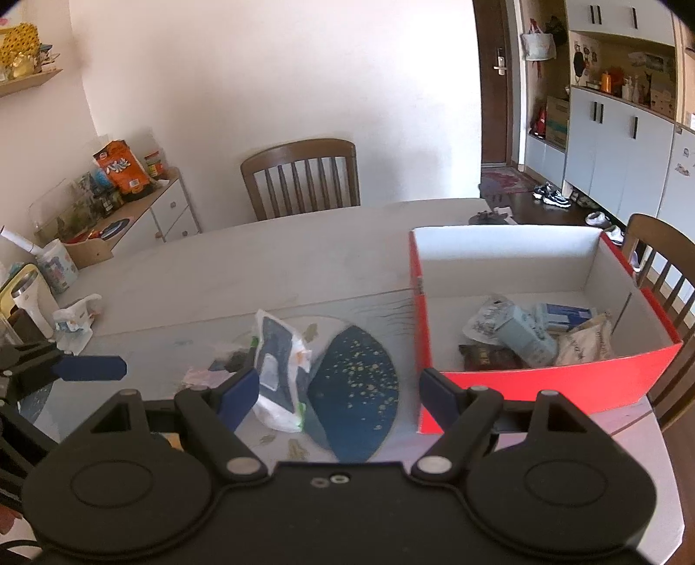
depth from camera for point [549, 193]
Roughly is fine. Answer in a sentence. Point [549, 193] has a depth from the camera of 2.1 m.
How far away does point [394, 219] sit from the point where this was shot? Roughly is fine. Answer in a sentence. The distance from the camera to point [394, 219] comes out to 0.6 m.
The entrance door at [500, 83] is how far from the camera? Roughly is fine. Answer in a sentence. The entrance door at [500, 83] sits 2.2 m from the camera.
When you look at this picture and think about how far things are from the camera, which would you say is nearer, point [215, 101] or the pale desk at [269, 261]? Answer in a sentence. Comparing point [215, 101] and the pale desk at [269, 261], the smaller distance from the camera belongs to the pale desk at [269, 261].
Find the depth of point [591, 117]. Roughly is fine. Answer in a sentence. The range from the camera to point [591, 117] is 1.5 m.
